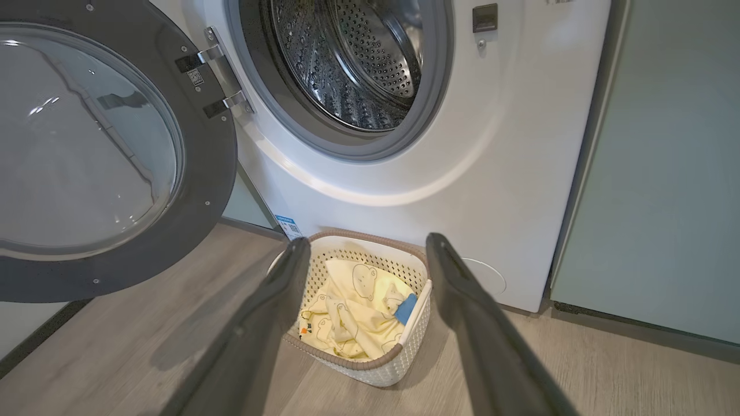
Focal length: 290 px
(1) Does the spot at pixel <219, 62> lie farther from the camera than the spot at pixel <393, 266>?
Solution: no
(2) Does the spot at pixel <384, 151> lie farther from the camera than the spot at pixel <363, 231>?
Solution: no
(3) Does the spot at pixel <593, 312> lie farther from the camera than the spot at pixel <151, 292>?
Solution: no
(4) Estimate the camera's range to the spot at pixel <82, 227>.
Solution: 38.1 cm
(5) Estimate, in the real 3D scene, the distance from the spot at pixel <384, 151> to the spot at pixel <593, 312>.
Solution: 39.9 cm
